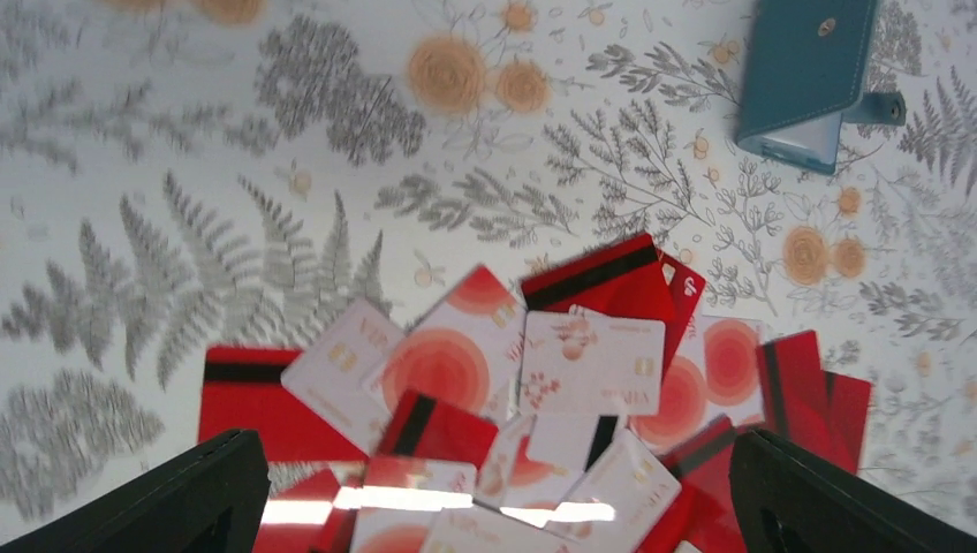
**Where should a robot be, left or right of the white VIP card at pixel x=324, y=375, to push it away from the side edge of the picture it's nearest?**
left

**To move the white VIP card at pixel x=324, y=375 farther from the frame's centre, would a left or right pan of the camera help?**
right

